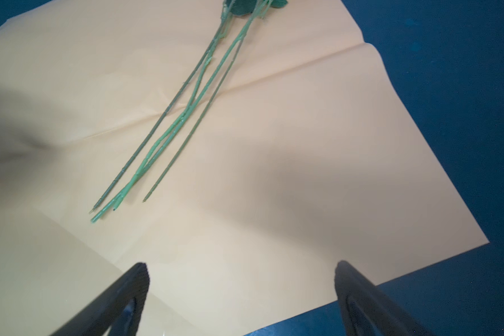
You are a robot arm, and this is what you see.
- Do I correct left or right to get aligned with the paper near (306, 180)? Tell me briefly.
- From what I can see, right.
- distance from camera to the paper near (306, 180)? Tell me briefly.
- The camera is 9.4 inches from the paper near (306, 180).
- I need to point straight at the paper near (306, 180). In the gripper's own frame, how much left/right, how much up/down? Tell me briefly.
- Go 3.5 inches to the right and 1.4 inches down.
